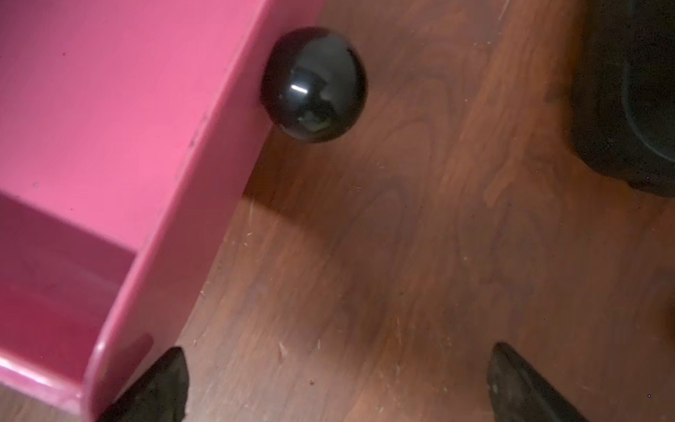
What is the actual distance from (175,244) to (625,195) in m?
0.205

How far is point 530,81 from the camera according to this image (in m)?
0.184

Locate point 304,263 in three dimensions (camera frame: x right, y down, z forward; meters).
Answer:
(-0.016, 0.023, 0.175)

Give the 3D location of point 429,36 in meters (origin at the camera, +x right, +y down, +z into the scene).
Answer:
(0.051, -0.092, 0.188)

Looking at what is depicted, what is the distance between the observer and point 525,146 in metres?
0.180

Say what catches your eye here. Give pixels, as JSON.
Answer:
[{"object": "black knob", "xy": [313, 85]}]

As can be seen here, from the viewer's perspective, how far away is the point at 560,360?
0.554 ft

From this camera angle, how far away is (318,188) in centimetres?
17.9

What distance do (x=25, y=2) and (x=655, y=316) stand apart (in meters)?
0.300

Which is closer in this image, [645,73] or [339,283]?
[645,73]

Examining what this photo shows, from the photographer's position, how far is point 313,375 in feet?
0.557

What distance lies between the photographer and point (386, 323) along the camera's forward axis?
0.564 feet

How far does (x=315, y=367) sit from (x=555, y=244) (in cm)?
12.7

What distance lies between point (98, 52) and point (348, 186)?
0.118m

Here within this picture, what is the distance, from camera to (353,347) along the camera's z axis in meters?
0.171

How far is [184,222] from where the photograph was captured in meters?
0.083

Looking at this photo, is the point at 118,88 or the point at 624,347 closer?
the point at 118,88

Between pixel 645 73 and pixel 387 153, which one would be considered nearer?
pixel 645 73
